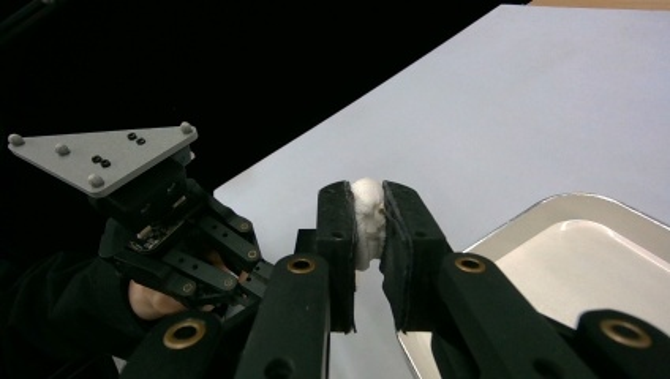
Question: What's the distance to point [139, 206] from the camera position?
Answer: 18.3 centimeters

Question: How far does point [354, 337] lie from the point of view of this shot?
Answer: 23.7 centimeters

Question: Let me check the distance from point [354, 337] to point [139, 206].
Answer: 16.0 centimeters

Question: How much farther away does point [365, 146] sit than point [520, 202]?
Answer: 15.6 centimeters

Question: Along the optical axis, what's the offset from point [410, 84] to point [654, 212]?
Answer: -26.5 centimeters

